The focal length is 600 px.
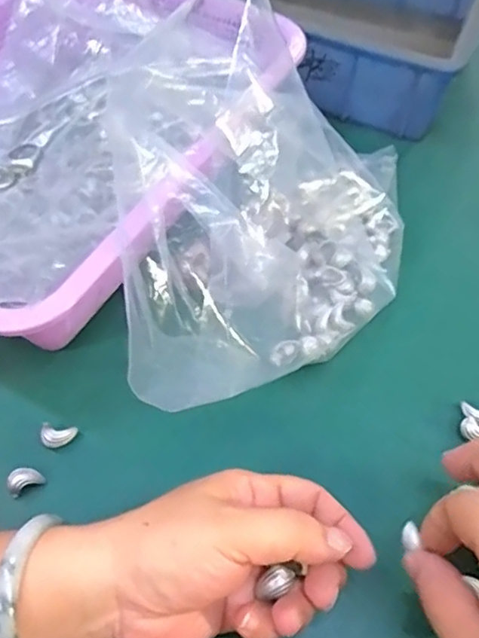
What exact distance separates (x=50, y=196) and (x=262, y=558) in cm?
26.7

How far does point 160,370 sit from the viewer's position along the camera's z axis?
277 millimetres

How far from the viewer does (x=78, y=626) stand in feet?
0.782

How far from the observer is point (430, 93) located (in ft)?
1.459

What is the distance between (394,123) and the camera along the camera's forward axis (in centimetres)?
47.0

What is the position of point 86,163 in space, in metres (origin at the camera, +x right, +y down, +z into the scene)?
(-0.100, -0.101, 0.393)

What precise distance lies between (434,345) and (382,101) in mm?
196

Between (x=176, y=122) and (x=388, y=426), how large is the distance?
0.245 m

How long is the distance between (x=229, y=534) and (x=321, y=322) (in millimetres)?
166

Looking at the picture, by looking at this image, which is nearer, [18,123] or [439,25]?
[18,123]

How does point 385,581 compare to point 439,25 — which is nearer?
point 385,581

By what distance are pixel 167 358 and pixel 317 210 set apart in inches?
6.51

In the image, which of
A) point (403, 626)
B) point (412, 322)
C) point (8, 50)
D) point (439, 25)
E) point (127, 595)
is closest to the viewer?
point (127, 595)

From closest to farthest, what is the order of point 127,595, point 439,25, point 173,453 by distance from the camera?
point 127,595
point 173,453
point 439,25

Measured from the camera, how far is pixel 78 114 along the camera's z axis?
417mm

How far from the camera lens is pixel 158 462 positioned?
0.345 metres

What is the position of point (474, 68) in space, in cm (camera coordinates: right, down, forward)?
(19.5, -20.8, 52.3)

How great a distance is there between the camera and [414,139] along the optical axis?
47.6cm

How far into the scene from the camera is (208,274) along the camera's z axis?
330mm

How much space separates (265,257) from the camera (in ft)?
1.106

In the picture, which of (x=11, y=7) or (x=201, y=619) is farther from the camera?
(x=11, y=7)

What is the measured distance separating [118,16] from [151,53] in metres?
0.030

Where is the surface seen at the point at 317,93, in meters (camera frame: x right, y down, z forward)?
(0.060, -0.174, 0.477)
